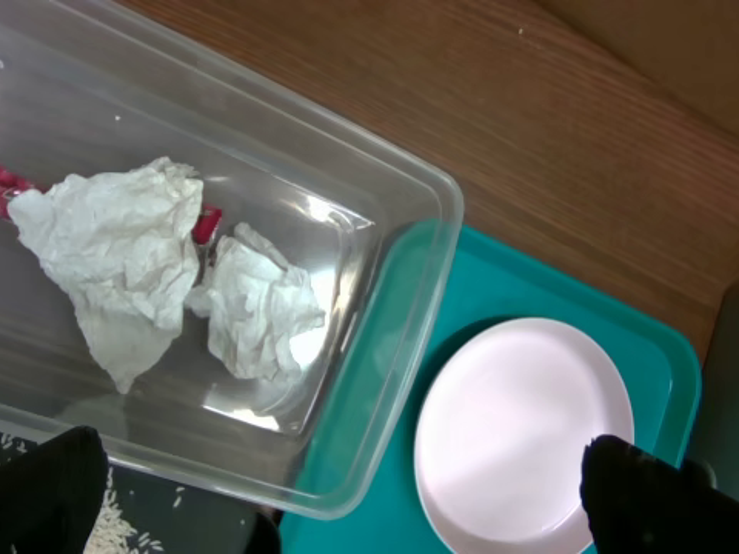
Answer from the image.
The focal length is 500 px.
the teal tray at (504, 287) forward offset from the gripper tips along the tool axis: 28 cm.
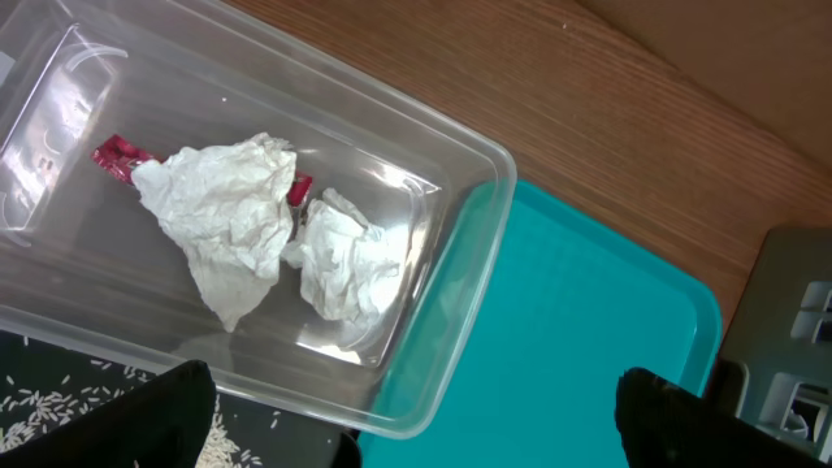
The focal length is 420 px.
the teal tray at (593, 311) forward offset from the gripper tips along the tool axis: 26 cm.
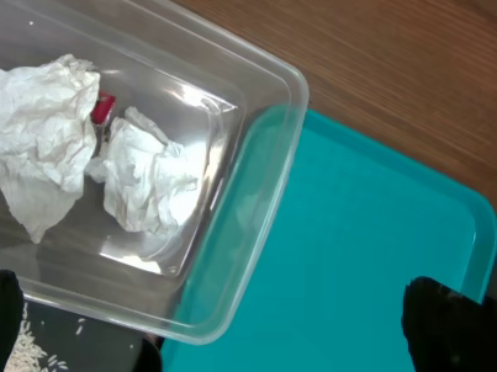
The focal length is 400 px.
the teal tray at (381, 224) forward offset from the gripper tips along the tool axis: 26 cm.
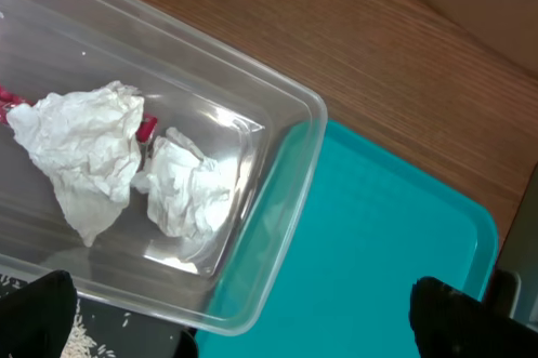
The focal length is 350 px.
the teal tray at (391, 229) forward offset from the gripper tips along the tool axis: 26 cm.
